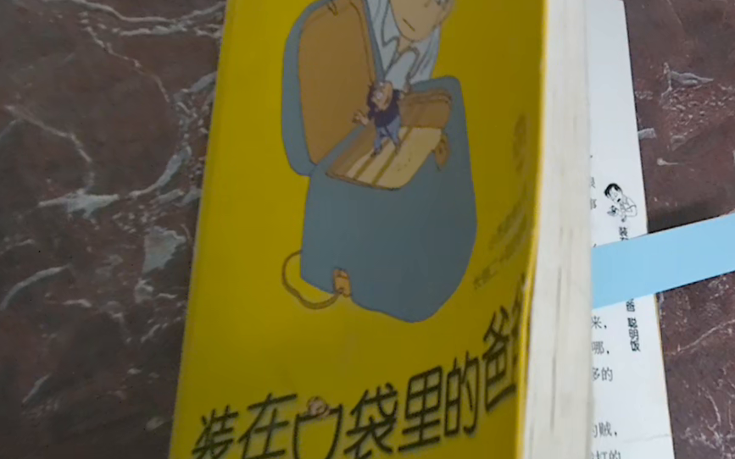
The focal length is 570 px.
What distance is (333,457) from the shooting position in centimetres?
13.4

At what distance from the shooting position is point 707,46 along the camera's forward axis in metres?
0.23

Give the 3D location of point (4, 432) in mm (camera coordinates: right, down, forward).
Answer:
(-91, 51, 184)

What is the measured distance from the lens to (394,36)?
14.9cm

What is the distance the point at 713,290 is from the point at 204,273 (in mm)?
175

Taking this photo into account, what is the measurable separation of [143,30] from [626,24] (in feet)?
0.59

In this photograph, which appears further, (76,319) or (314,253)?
(76,319)

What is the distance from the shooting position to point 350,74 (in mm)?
163

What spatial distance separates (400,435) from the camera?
120mm

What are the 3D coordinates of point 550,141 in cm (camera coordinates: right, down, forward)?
(2.8, -1.3, 8.3)

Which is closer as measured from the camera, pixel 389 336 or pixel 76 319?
pixel 389 336

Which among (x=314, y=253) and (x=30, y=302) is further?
(x=30, y=302)

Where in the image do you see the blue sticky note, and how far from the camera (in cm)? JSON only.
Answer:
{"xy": [679, 259], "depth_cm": 17.1}

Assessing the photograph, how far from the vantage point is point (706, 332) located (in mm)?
187

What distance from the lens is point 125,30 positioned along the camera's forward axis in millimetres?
222

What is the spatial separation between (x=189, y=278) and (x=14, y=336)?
44 millimetres

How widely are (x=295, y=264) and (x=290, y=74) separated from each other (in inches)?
2.20

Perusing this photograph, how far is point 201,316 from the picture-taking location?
184 millimetres
